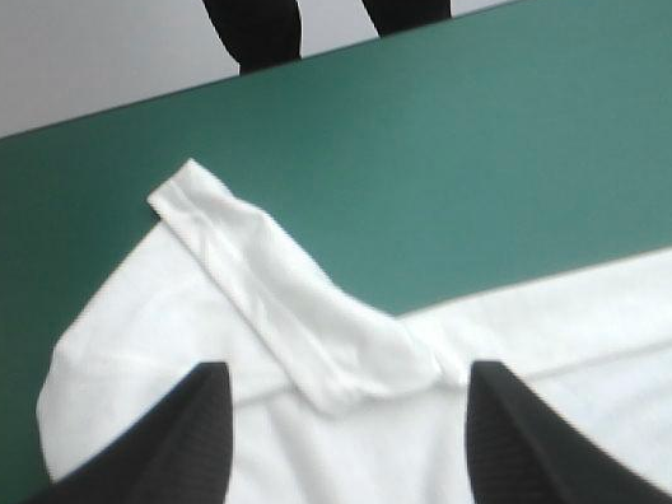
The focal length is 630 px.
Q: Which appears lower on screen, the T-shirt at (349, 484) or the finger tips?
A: The T-shirt at (349, 484) is lower in the photo.
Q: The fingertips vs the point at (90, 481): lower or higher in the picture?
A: In the picture, the fingertips appear higher than the point at (90, 481).
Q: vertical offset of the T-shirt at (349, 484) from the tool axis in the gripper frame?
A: Shift 6.5 inches down.
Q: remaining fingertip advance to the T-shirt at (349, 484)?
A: About 6.4 inches, forward only.
